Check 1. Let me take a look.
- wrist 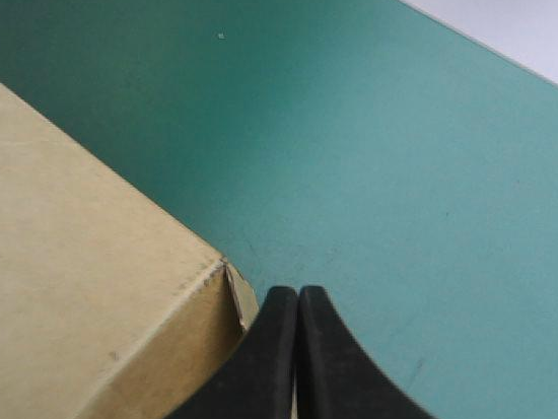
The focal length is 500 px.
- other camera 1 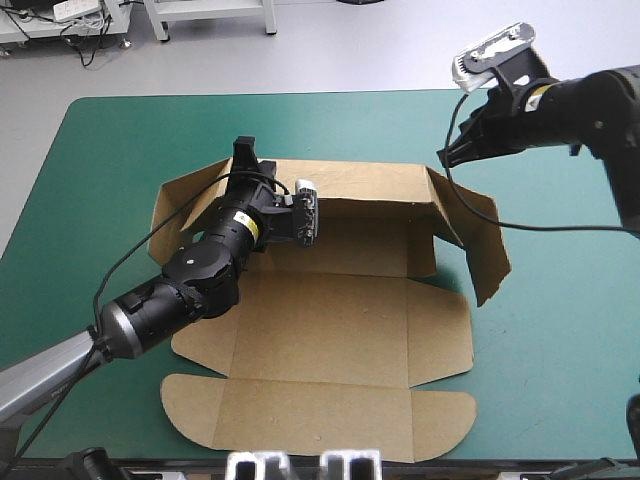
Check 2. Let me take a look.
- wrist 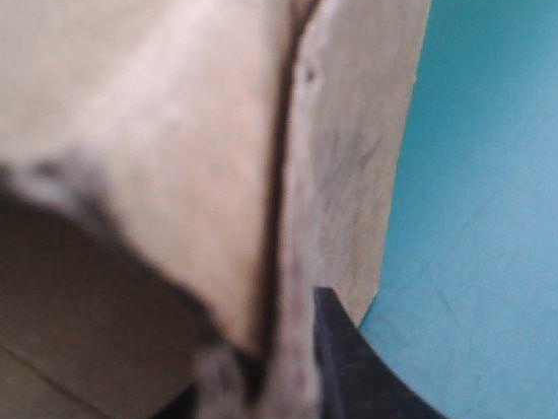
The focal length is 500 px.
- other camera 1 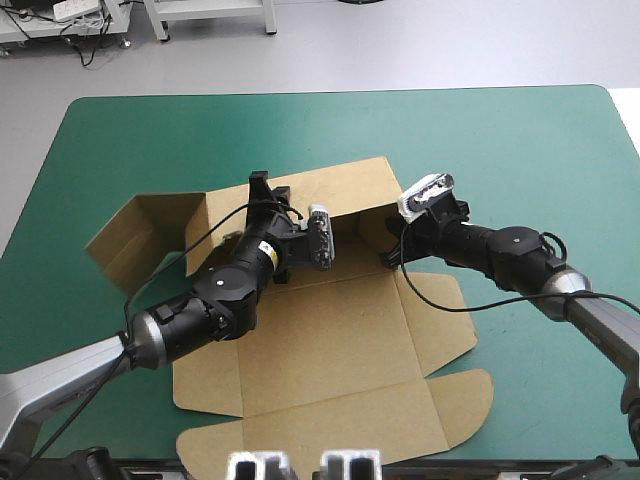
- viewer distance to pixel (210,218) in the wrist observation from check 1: 465 millimeters.
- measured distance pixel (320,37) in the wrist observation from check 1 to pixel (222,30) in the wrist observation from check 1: 108 millimeters.
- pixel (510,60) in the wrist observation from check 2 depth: 311 millimeters.
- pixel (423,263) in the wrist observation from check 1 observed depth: 463 millimeters.
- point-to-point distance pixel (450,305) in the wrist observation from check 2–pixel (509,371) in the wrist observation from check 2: 35 millimeters.
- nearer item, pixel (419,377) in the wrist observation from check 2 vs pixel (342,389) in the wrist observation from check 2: Pixel (342,389) in the wrist observation from check 2.
